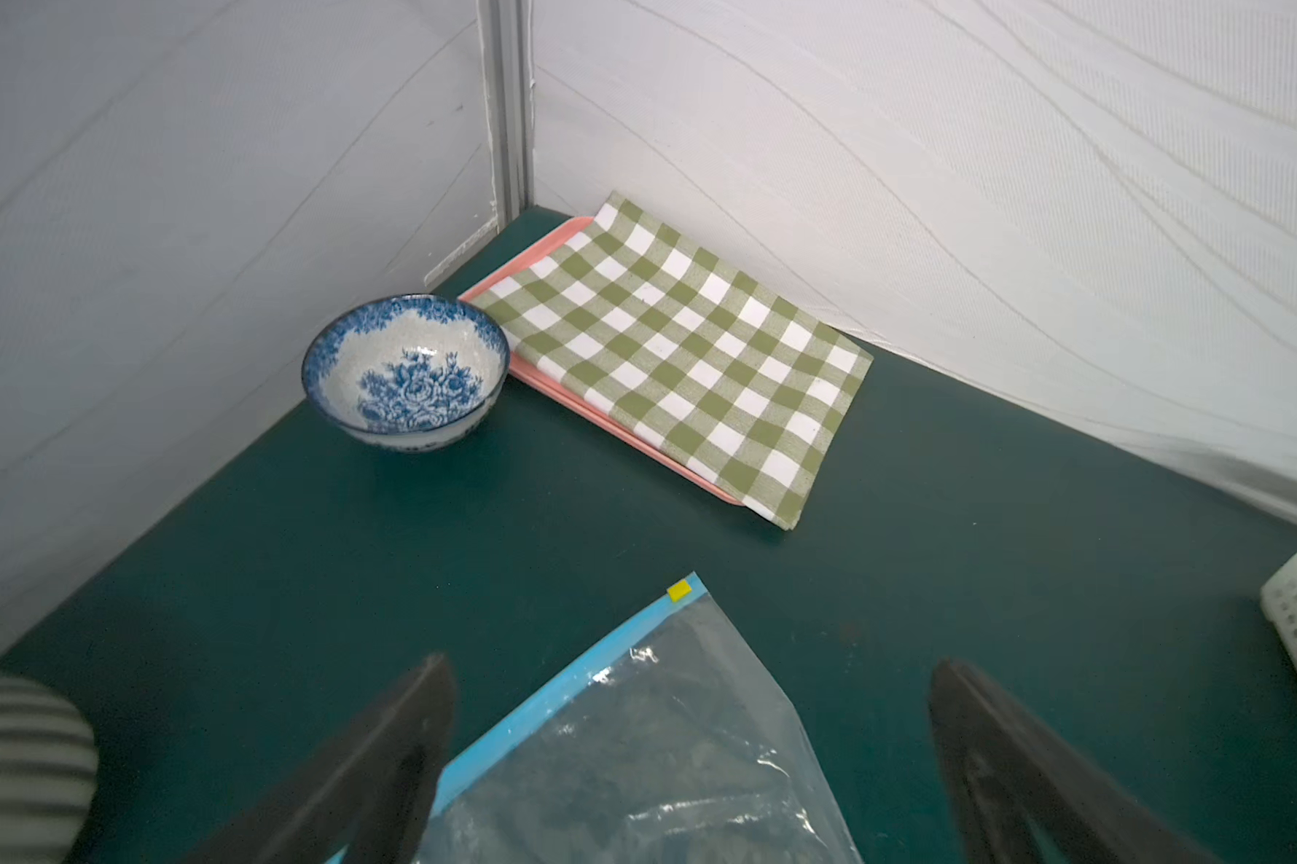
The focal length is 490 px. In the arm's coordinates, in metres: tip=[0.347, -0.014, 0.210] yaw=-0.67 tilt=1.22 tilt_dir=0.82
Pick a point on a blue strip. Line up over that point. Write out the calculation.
Blue strip: at (561, 689)
Where the gripper would land: (609, 815)
Gap right in the picture ~ -0.032 m
Gap up in the picture ~ 0.050 m
Picture right, in the arm's axes = (cos(yaw), sin(yaw)) = (cos(-0.67), sin(-0.67)) = (0.784, -0.621)
Picture up, in the arm's axes = (-sin(yaw), cos(yaw)) = (0.621, 0.784)
Move = gap right * picture right + gap up * picture up = -0.032 * (0.784, -0.621) + 0.050 * (0.621, 0.784) = (0.006, 0.059) m
New position = tip + move = (0.347, -0.014) + (0.006, 0.059) = (0.353, 0.045) m
Length of the move = sqrt(0.006**2 + 0.059**2) = 0.059 m
Lined up before the move (within 0.02 m)? 0.059 >= 0.02, so no
